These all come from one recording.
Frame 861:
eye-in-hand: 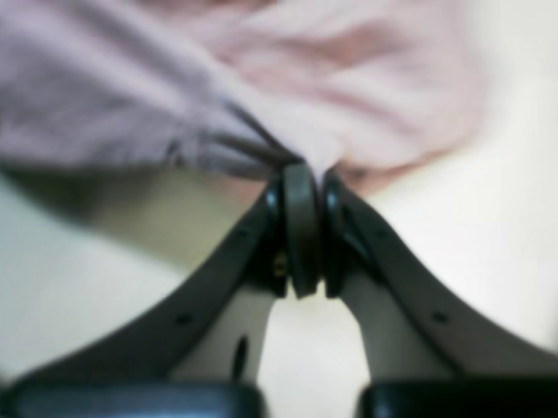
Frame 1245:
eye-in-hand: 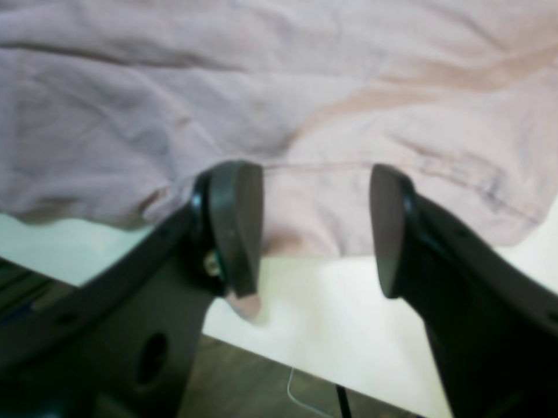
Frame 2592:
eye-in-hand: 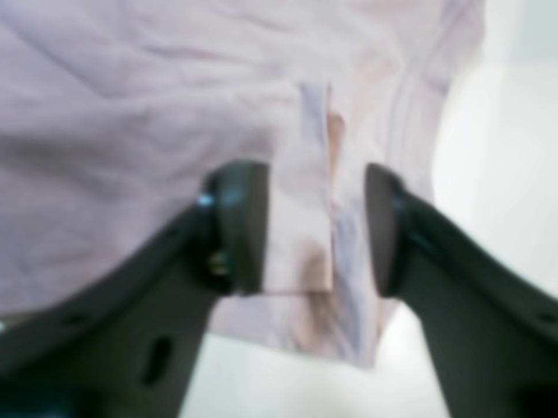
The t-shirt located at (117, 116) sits 0.157 meters from the camera.
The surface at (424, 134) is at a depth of 0.185 meters.
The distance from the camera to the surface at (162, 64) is 0.169 meters.
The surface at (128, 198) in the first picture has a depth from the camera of 0.235 meters.
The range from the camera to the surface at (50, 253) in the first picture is 0.241 meters.
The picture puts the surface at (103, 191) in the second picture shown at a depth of 0.174 meters.
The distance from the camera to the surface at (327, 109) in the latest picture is 0.173 meters.
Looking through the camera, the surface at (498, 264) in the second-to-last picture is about 0.063 meters away.
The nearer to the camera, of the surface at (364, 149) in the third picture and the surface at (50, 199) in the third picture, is the surface at (50, 199) in the third picture.
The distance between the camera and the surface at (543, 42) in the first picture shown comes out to 0.245 meters.
